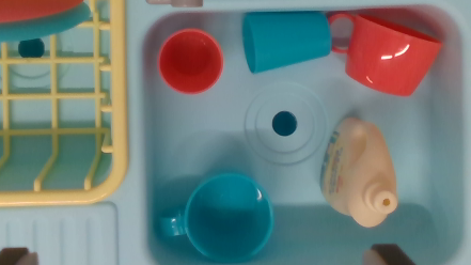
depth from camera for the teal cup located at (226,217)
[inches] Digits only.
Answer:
18.0
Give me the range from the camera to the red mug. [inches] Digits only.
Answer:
16.3
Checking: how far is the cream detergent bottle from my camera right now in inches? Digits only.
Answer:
15.5
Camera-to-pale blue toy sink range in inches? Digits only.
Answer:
16.2
